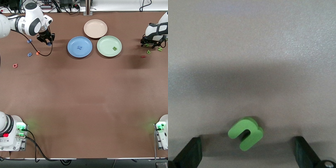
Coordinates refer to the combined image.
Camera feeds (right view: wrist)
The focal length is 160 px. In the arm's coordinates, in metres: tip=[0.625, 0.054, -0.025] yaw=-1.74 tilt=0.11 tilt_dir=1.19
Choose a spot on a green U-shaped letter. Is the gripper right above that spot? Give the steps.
Green U-shaped letter: at (254, 133)
Going straight down, the gripper lands at: (248, 139)
Error right in the picture: about 0.009 m
Error up in the picture: about 0.018 m
Picture right, in the arm's axes = (cos(yaw), sin(yaw)) = (cos(-1.74), sin(-1.74)) = (-0.168, -0.986)
Picture up, in the arm's axes = (-sin(yaw), cos(yaw)) = (0.986, -0.168)
Move = error right * picture right + error up * picture up = 0.009 * (-0.168, -0.986) + 0.018 * (0.986, -0.168) = (0.016, -0.012) m
New position = tip + move = (0.625, 0.054) + (0.016, -0.012) = (0.641, 0.042) m
Distance to move = sqrt(0.016^2 + (-0.012)^2) = 0.02000 m
Lined up (within 0.02 m)? 0.02000 >= 0.02, so no
